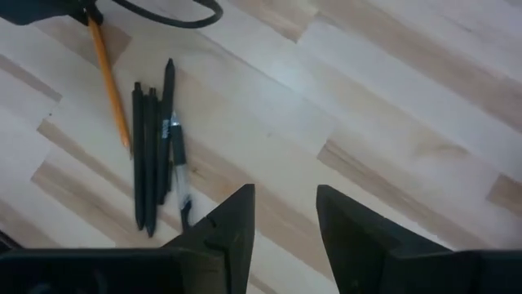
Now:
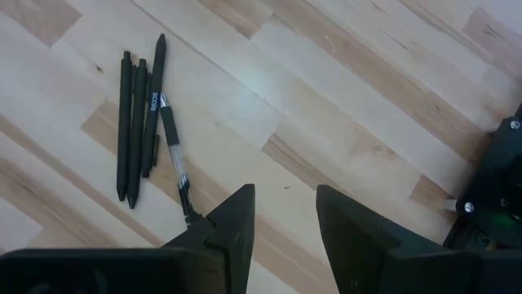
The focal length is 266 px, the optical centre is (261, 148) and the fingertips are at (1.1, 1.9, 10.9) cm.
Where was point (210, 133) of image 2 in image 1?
[263, 144]
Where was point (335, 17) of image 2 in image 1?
[387, 8]
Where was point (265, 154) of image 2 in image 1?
[320, 162]
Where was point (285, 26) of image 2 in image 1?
[331, 24]
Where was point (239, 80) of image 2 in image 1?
[289, 87]
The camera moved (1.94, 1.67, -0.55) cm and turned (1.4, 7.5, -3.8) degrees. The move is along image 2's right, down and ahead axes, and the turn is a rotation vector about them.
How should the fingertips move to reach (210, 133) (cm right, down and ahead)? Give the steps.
Match in image 1: (263, 144)
Lens distortion: small
Without the rotation = (263, 144) rotated by (-1.4, -7.5, 3.8) degrees = (228, 149)
Disparity in x = 228 - 210 = 18 px
Pixels from centre = 228 - 261 = -33 px
Depth = (focal length * move right - pixels from centre * move ahead) / disparity = (266 * 1.94 - (-33) * (-0.55)) / 18 = (516.04 - 18.15) / 18 = 497.89 / 18 = 27.7 cm
Right of the camera = (x - centre x) * depth / focal length = (210 - 261) * 27.7 / 266 = -5.3 cm
Down from the camera = (y - centre y) * depth / focal length = (133 - 148) * 27.7 / 266 = -1.6 cm
Offset = (right, down, depth) - fingertips = (-5.3, -1.6, 27.7) - (1.1, 1.9, 10.9) = (-6.4, -3.5, 16.8) cm
Is that point where the fingertips would close? no
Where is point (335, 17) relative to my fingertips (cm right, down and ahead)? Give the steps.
Match in image 1: (387, 8)
Lens distortion: small
Without the rotation = (387, 8) rotated by (-1.4, -7.5, 3.8) degrees = (354, 30)
Disparity in x = 354 - 335 = 19 px
Pixels from centre = 354 - 261 = 93 px
Depth = (focal length * move right - pixels from centre * move ahead) / disparity = (266 * 1.94 - 93 * (-0.55)) / 19 = (516.04 - (-51.15)) / 19 = 567.19 / 19 = 29.9 cm
Right of the camera = (x - centre x) * depth / focal length = (335 - 261) * 29.9 / 266 = 8.3 cm
Down from the camera = (y - centre y) * depth / focal length = (17 - 148) * 29.9 / 266 = -14.7 cm
Offset = (right, down, depth) - fingertips = (8.3, -14.7, 29.9) - (1.1, 1.9, 10.9) = (7.2, -16.6, 19.0) cm
Is that point where the fingertips would close? no
